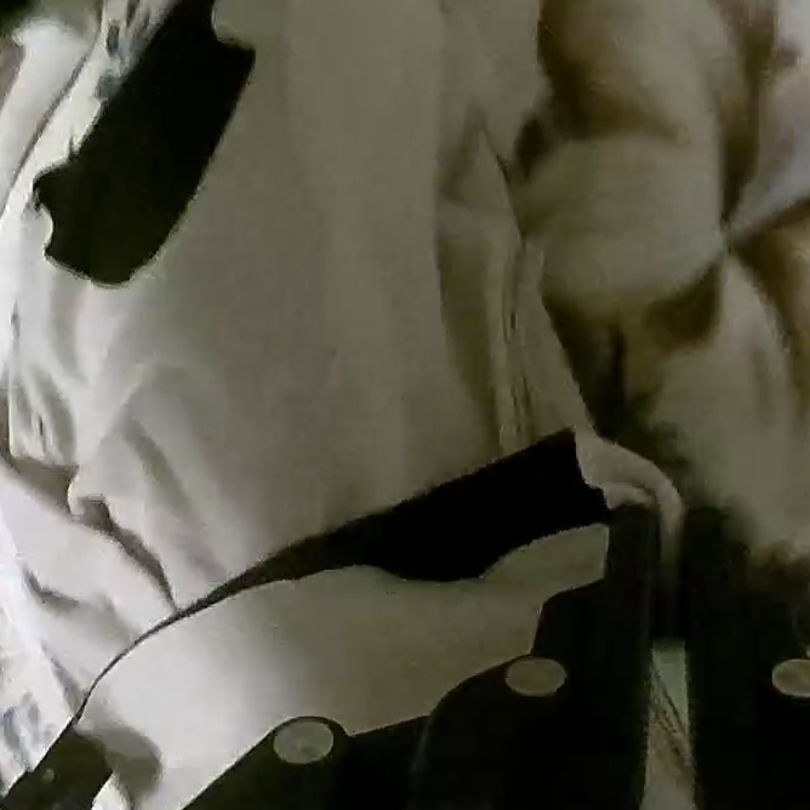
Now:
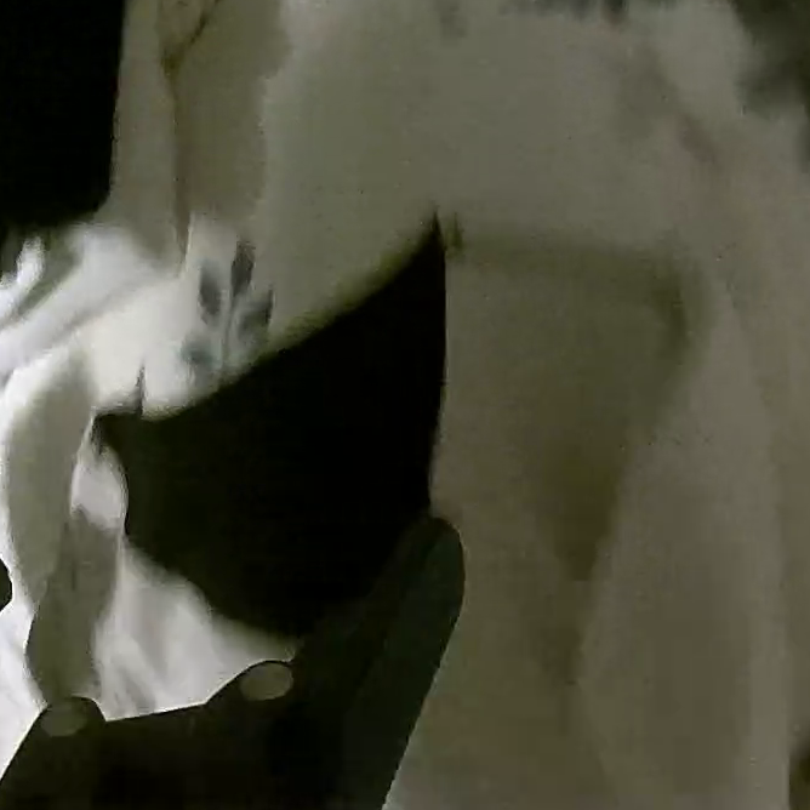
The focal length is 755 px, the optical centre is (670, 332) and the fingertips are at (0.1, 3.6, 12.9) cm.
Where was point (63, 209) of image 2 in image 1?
[6, 6]
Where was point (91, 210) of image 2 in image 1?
[28, 3]
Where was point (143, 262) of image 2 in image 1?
[70, 44]
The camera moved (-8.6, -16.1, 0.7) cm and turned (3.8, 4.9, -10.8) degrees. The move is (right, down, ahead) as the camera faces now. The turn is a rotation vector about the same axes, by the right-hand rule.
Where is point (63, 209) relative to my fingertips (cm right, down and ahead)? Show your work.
In image 1: (6, 6)
Lens distortion: too large to triangulate
Estimated depth ≈ 20.8 cm
Right of the camera ≈ -22.5 cm
Down from the camera ≈ -4.6 cm
Offset = (right, down, depth) − fingertips = (-22.5, -4.6, 20.8) − (0.1, 3.6, 12.9) = (-22.6, -8.2, 7.9) cm
Between the fingers? no
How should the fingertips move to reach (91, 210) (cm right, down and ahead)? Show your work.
In image 1: (28, 3)
Lens distortion: too large to triangulate
Estimated depth ≈ 22.0 cm
Right of the camera ≈ -22.0 cm
Down from the camera ≈ -4.7 cm
Offset = (right, down, depth) − fingertips = (-22.0, -4.7, 22.0) − (0.1, 3.6, 12.9) = (-22.1, -8.3, 9.1) cm
Between the fingers? no
